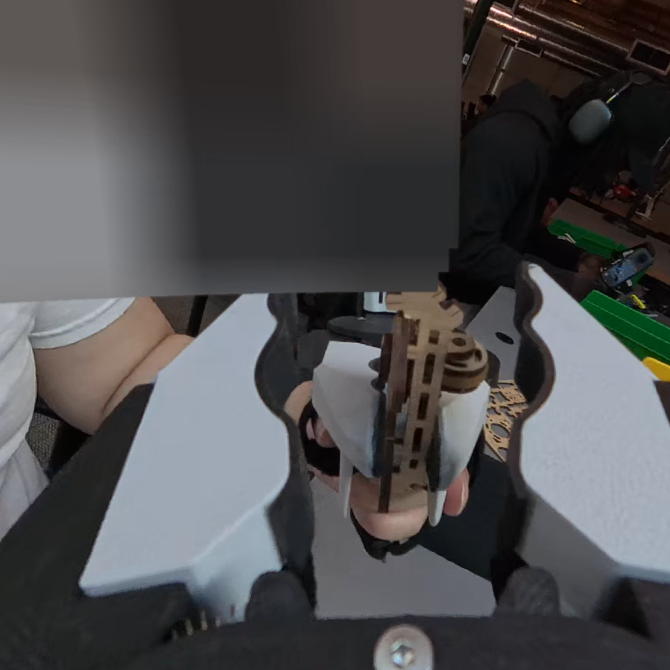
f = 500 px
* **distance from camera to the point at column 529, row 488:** 6.9 cm
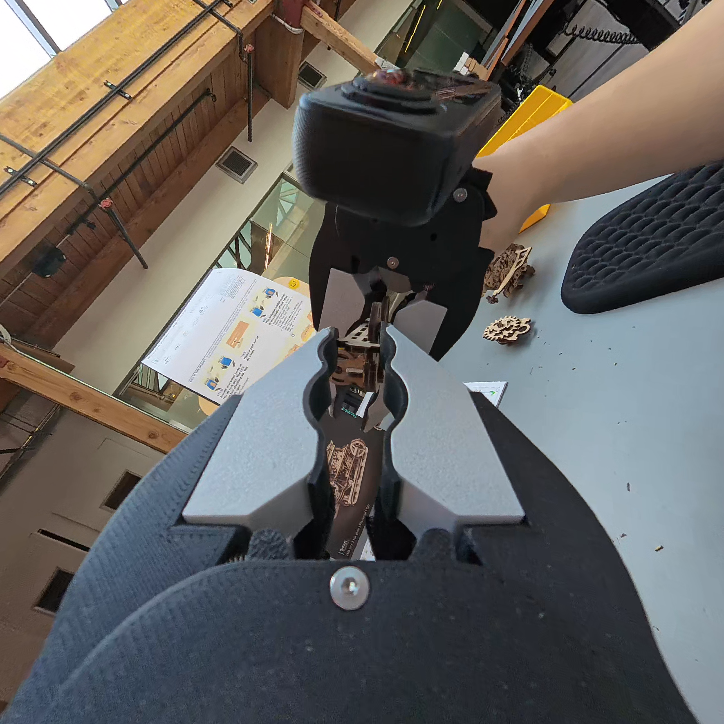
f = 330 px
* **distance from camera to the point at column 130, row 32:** 307.0 cm
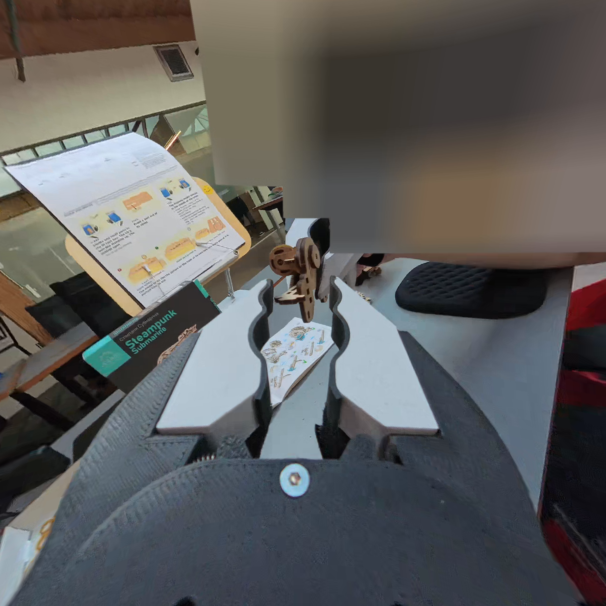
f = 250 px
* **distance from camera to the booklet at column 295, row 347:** 44.6 cm
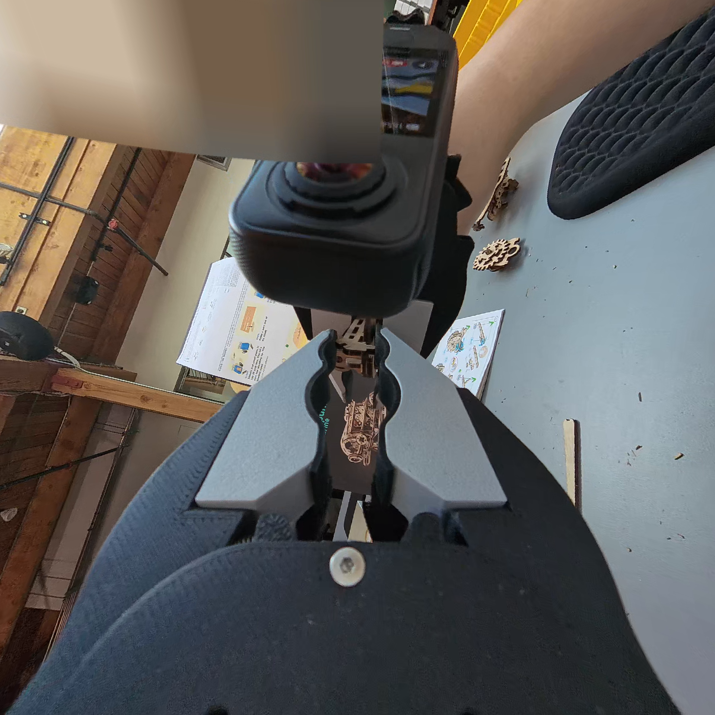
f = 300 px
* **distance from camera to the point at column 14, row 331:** 218.0 cm
